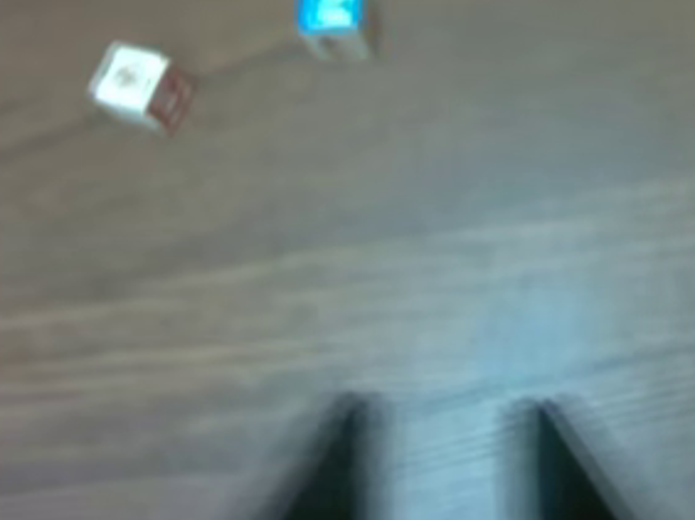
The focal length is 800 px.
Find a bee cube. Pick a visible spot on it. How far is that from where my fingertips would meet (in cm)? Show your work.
Where the fingertips would meet: pixel (466, 438), depth ≈ 9.5 cm
Bee cube: pixel (144, 87), depth ≈ 39.0 cm
Forward = object depth − fingertip depth = 39.0 − 9.5 = 29.5 cm
Right of the fingertips ≈ -15.8 cm
Down from the fingertips ≈ -6.3 cm
Distance = √(forward² + right² + down²) = √(29.5² + (-15.8)² + (-6.3)²) = 34.1 cm
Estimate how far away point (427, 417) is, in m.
0.340
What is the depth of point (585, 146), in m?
0.378
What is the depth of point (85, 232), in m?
0.397
